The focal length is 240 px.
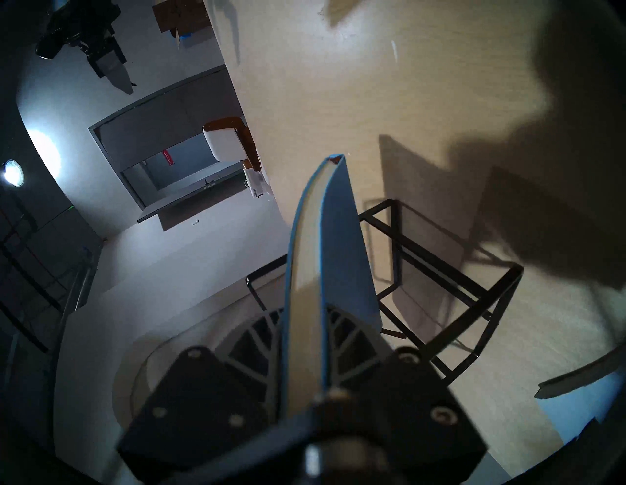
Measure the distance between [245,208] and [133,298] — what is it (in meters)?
1.57

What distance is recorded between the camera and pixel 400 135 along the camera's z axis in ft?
0.53

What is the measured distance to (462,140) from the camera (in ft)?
0.40

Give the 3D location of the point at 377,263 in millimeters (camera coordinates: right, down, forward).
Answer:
(87, 29, 293)

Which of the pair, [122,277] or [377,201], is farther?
[122,277]

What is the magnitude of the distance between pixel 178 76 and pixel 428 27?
156.63 inches

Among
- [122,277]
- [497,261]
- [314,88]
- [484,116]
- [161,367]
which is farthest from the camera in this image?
[122,277]

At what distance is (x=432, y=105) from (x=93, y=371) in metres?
2.38

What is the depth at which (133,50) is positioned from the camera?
2445 millimetres

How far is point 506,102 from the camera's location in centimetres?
8.9

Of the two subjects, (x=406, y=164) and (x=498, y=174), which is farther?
(x=406, y=164)

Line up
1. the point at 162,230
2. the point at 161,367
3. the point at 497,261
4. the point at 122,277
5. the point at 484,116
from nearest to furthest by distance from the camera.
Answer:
the point at 484,116
the point at 497,261
the point at 161,367
the point at 122,277
the point at 162,230

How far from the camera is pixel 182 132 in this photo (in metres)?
3.22

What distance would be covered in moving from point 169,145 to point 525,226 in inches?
158.10

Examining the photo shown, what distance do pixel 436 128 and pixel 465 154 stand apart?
0.02 meters

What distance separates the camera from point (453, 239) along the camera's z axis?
16.2 cm

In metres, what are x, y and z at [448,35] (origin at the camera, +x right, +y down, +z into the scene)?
(0.069, -0.100, 0.093)

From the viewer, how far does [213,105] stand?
323.5 cm

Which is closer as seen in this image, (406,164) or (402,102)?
(402,102)

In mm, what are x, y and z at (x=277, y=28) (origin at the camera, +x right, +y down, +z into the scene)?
(-32, -225, 220)

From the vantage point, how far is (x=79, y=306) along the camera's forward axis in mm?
2304

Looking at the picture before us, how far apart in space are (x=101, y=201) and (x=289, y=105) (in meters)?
4.23

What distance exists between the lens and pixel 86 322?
6.091 feet
